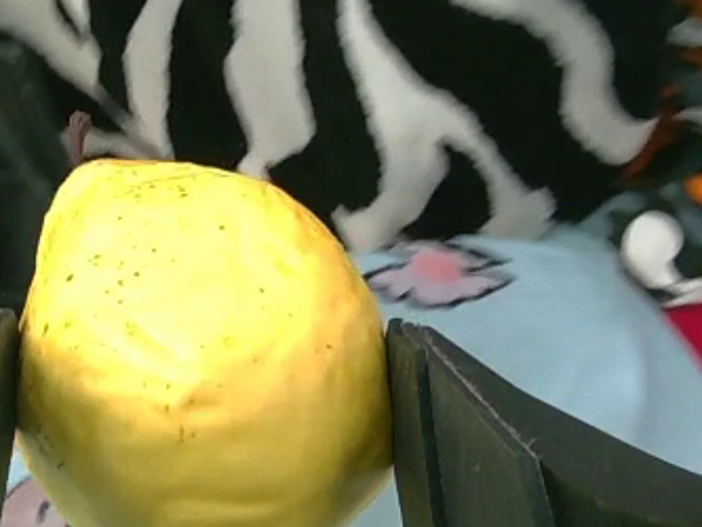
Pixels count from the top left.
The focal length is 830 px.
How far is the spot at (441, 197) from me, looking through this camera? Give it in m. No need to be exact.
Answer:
0.41 m.
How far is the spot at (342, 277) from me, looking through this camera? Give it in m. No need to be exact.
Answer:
0.14 m.
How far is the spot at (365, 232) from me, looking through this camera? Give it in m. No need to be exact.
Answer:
0.44 m.
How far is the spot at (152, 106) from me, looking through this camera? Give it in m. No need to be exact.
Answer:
0.46 m.
